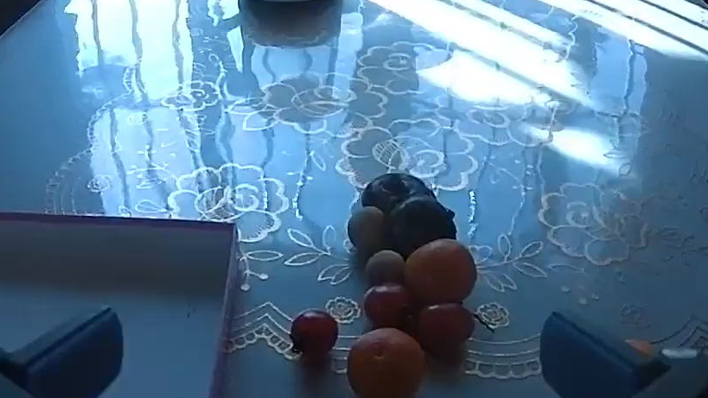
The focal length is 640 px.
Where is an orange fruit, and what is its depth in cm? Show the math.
Pixel: (385, 365)
Edges: (347, 367), (424, 367)
Apparent span = 424 - 347 = 77 px
Actual span: about 3.8 cm
Distance from the camera = focal length * actual span / apparent span = 640 * 3.8 / 77 = 31.6 cm
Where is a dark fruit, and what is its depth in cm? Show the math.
Pixel: (419, 221)
Edges: (389, 236), (449, 210)
Apparent span = sqrt((449 - 389)^2 + (236 - 210)^2) = 65 px
Actual span: about 4.0 cm
Distance from the camera = focal length * actual span / apparent span = 640 * 4.0 / 65 = 39.4 cm
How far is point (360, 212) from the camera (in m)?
0.405
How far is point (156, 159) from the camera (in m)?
0.489
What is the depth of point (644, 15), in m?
0.774
